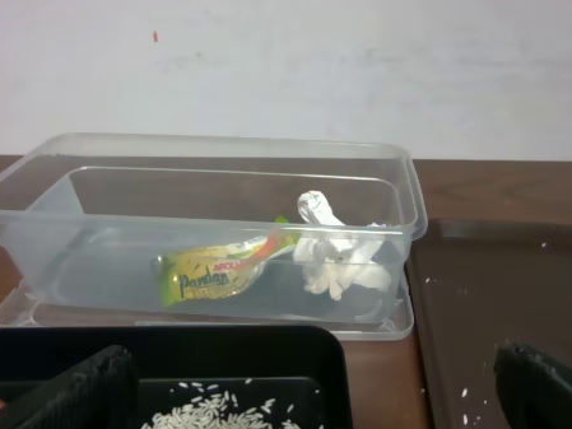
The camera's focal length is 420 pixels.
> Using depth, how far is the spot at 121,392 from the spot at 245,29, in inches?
Approx. 20.3 inches.
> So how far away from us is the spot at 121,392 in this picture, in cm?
Approx. 9.0 centimetres.
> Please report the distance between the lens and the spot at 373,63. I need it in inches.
Approx. 21.1 inches.
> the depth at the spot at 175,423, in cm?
Approx. 25.5 centimetres.
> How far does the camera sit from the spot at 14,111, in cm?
Approx. 60.1 centimetres.
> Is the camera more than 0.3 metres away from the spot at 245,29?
Yes.
